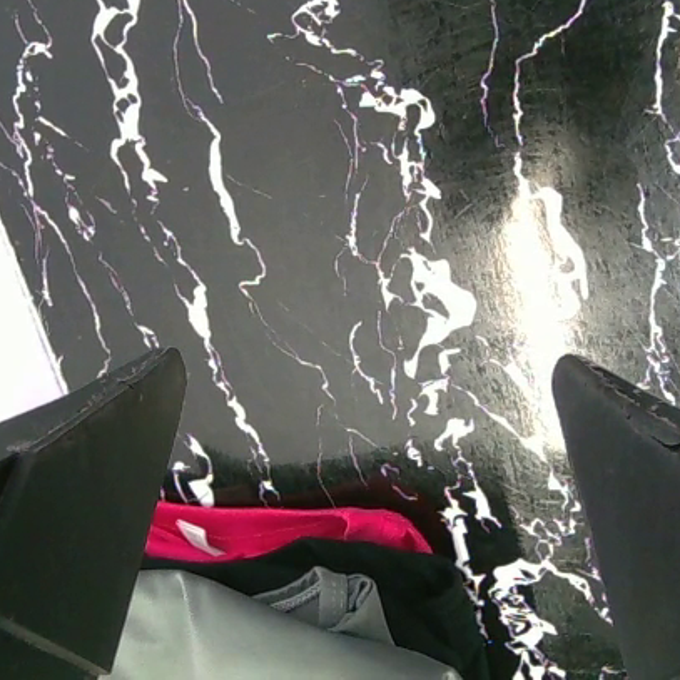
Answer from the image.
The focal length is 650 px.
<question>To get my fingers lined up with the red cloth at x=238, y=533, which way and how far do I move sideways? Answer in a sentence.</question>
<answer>The off-center distance of the red cloth from the gripper centerline is 7.3 centimeters to the left.</answer>
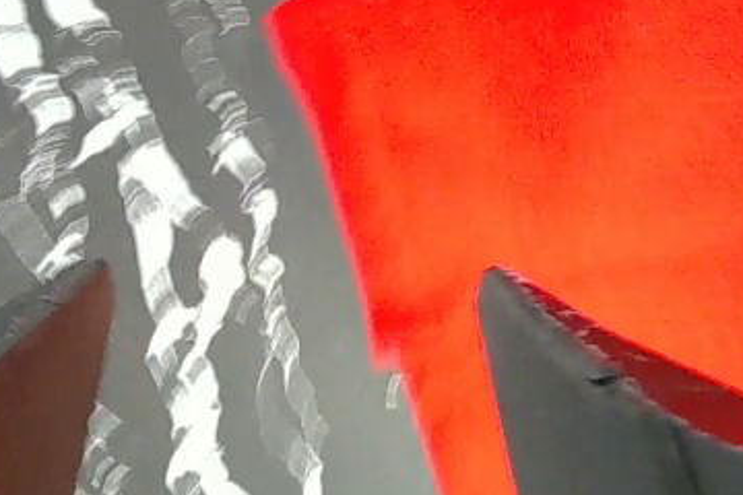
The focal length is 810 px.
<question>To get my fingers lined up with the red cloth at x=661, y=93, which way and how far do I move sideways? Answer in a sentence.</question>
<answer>The off-center distance of the red cloth from the gripper centerline is 9.1 centimeters to the right.</answer>
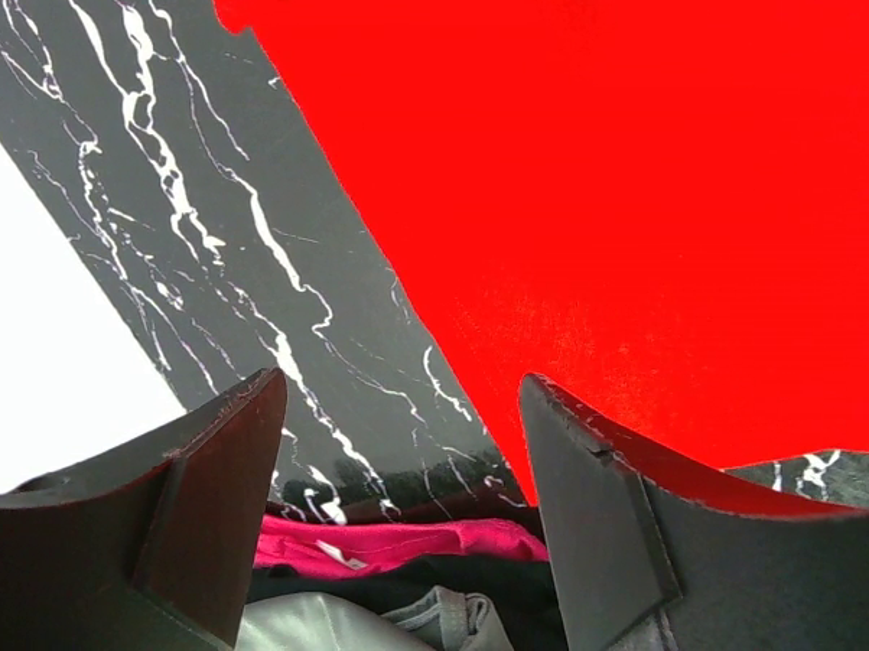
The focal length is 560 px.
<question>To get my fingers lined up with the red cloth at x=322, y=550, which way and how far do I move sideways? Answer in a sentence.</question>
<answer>The off-center distance of the red cloth at x=322, y=550 from the gripper centerline is 5.1 centimeters to the left.</answer>
